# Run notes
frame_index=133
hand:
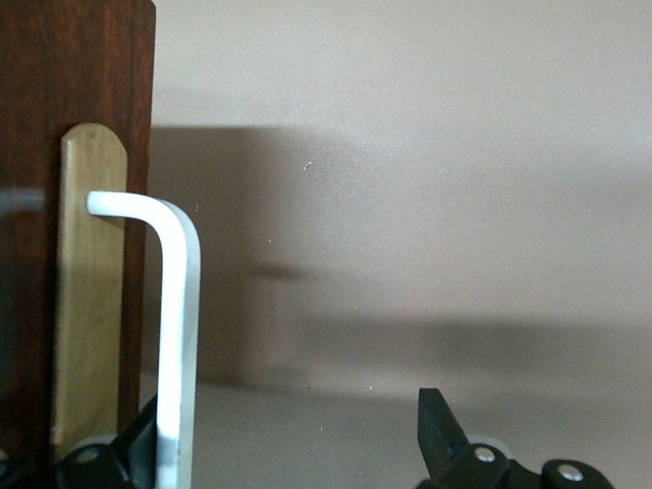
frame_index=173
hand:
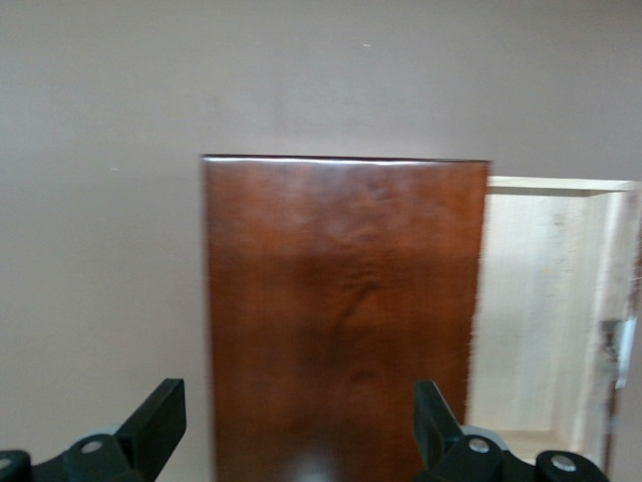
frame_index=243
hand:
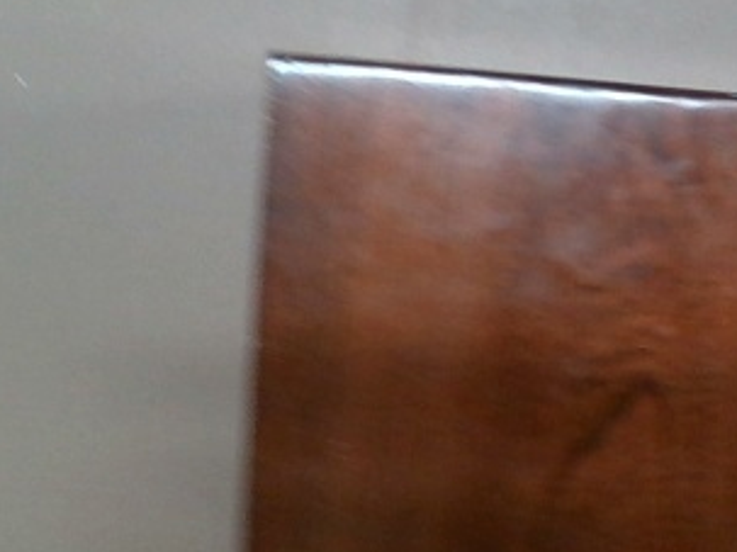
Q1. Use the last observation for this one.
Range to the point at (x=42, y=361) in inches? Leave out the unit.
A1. 24.3

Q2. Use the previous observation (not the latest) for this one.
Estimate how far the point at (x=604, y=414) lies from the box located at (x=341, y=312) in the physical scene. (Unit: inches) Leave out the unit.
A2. 12.3

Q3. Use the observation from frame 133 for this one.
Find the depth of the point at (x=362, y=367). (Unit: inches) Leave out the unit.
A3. 10.2

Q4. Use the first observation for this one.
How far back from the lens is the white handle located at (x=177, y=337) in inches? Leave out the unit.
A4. 4.5

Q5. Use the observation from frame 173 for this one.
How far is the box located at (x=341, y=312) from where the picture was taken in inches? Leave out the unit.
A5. 14.4

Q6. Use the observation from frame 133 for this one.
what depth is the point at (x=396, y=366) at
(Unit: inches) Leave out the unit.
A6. 10.1

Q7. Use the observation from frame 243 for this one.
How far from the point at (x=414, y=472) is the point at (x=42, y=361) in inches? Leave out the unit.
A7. 12.8

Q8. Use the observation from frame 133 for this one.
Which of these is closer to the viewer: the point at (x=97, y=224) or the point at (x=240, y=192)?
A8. point at (x=97, y=224)

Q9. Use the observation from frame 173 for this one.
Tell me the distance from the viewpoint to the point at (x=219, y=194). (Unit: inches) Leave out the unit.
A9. 13.8

